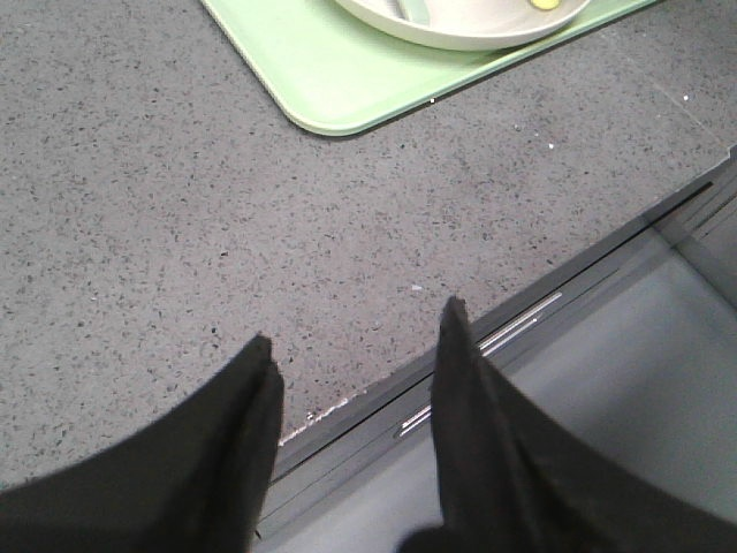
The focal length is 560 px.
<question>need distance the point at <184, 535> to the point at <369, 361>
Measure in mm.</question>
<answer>208 mm.</answer>
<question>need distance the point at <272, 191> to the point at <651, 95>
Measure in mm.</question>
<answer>271 mm.</answer>
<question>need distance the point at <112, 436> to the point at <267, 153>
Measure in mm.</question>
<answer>168 mm.</answer>
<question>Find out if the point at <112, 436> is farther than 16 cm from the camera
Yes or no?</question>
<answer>Yes.</answer>
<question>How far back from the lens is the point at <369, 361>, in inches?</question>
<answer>10.8 in.</answer>
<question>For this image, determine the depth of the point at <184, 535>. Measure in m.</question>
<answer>0.069 m.</answer>
